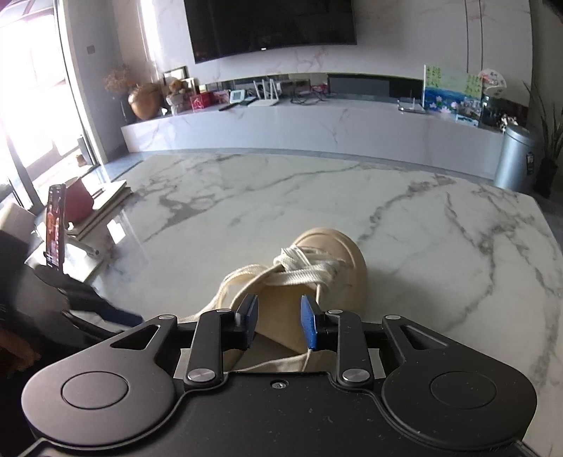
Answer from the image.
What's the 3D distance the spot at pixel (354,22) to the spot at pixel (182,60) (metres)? 1.414 metres
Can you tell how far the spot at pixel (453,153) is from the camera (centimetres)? 119.6 centimetres
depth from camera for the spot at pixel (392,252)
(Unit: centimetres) 34.2 centimetres
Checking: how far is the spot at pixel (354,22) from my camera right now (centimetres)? 106.4 centimetres
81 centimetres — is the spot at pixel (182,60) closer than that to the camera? no
